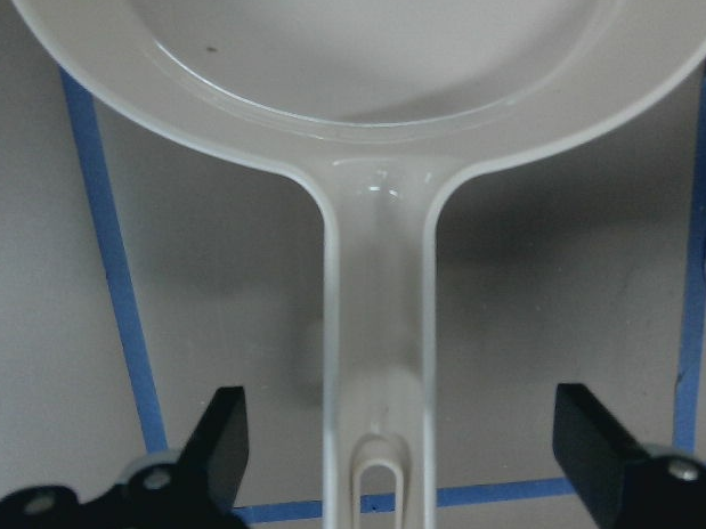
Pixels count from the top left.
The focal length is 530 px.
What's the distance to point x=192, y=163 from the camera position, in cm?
The camera is 20.6 centimetres from point x=192, y=163.
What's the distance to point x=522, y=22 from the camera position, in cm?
The camera is 18.8 centimetres from point x=522, y=22.
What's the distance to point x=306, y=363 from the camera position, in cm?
The camera is 22.8 centimetres from point x=306, y=363.
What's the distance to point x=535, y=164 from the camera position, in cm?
The camera is 20.7 centimetres from point x=535, y=164.
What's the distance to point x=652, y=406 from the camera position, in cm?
The camera is 23.5 centimetres from point x=652, y=406.
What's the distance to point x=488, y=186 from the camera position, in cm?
The camera is 20.9 centimetres from point x=488, y=186.
